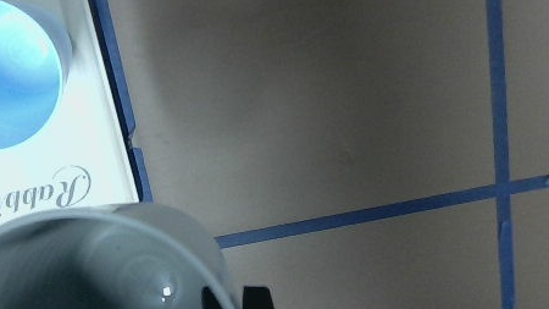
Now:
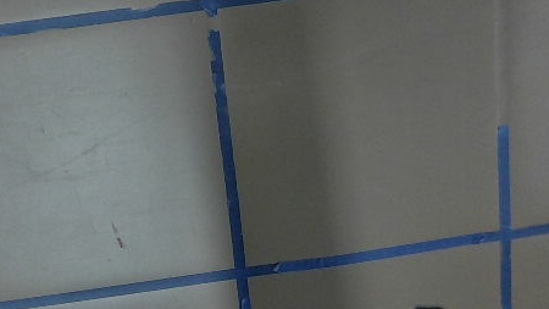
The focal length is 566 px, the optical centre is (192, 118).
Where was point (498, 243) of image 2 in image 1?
out of view
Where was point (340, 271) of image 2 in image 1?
out of view
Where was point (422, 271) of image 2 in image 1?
out of view
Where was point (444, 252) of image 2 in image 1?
out of view
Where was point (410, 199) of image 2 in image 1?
out of view
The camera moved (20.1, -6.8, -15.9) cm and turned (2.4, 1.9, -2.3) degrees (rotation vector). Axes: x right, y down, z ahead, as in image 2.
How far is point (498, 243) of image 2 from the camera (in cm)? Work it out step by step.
In image 1: out of view, so can't triangulate
Depth by eye ≈ 51.2 cm
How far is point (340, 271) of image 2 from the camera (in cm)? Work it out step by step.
In image 1: out of view, so can't triangulate
Depth by eye ≈ 51.0 cm
